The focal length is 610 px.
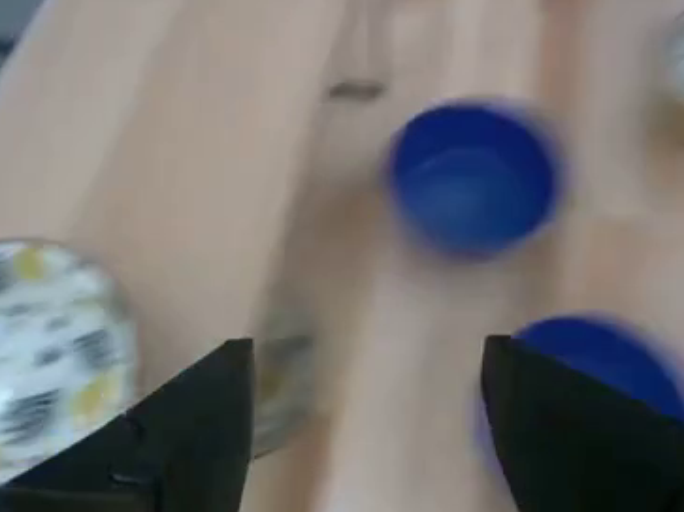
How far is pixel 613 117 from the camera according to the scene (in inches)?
19.52

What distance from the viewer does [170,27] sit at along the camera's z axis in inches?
14.50

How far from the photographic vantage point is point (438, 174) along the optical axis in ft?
1.569

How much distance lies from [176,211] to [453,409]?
21.8 cm

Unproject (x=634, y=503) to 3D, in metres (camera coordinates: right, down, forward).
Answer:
(0.031, 0.027, 0.066)

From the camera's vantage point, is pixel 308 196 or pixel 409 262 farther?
pixel 308 196

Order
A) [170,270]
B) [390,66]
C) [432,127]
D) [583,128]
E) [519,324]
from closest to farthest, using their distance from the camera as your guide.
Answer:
1. [170,270]
2. [519,324]
3. [432,127]
4. [583,128]
5. [390,66]

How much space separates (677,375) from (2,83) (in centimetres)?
43.0

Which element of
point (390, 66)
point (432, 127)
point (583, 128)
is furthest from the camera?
point (390, 66)

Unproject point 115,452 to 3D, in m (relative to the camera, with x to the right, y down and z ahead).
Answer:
(-0.024, 0.021, 0.063)

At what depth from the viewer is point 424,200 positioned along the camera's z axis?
470 mm

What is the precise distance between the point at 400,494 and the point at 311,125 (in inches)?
8.97

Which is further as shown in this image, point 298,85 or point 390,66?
point 390,66

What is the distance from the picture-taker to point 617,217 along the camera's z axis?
45.3cm

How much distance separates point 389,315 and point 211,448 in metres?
0.359

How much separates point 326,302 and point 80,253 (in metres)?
0.188

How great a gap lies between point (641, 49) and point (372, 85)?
230 mm

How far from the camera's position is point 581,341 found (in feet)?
1.238

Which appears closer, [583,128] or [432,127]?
[432,127]

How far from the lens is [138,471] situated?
5.9 cm

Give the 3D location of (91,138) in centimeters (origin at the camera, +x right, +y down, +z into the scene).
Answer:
(-14.0, -6.5, 33.4)

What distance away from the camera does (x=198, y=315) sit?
0.911 ft

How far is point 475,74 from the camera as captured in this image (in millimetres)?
528
